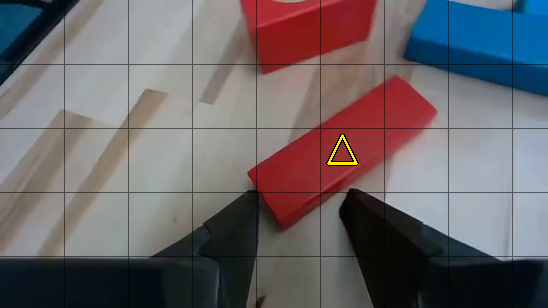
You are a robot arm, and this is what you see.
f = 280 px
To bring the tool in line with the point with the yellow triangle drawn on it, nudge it right.
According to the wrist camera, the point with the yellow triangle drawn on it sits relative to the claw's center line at 2.3 centimeters up.
